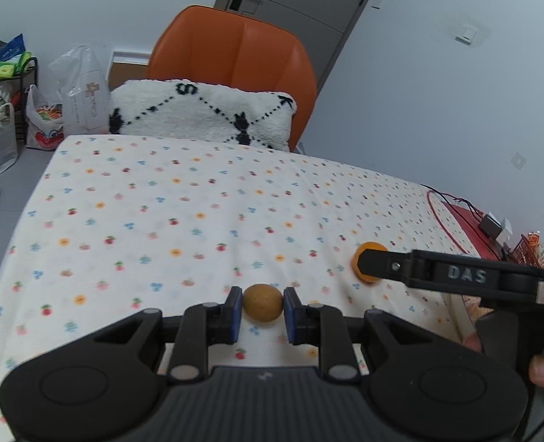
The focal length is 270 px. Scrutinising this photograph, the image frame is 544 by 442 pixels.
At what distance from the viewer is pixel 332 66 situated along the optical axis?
164.2cm

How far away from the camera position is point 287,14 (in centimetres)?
129.6

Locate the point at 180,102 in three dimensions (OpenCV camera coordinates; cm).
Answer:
(-19.2, -25.3, 50.9)

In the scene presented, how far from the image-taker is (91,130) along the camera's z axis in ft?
3.75

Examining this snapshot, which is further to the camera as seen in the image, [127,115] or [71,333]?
[127,115]

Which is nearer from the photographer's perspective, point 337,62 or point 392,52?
point 392,52

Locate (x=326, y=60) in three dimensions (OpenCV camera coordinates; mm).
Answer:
(384, -1118, 1611)

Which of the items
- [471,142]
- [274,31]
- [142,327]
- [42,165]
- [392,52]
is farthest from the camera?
[392,52]

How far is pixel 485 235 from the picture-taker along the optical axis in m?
0.59

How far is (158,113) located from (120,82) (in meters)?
1.13

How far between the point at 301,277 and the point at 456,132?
1.12 metres

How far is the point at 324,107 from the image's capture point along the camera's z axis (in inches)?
68.30

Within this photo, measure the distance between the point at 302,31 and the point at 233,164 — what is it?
5.285 feet

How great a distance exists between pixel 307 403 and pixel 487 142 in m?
1.19

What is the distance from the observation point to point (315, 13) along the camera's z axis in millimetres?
1323

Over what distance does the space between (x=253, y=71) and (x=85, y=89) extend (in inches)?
38.76

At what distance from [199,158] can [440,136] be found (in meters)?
1.13

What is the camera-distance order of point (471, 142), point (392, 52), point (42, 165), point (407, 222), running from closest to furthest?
point (407, 222) < point (471, 142) < point (42, 165) < point (392, 52)

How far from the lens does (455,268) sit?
12.7 centimetres

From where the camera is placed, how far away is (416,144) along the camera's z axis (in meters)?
1.11

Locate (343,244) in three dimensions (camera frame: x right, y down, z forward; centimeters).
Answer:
(7.7, 2.5, 28.3)

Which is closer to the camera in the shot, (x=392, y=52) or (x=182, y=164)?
(x=182, y=164)

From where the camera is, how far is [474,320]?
24.7 centimetres
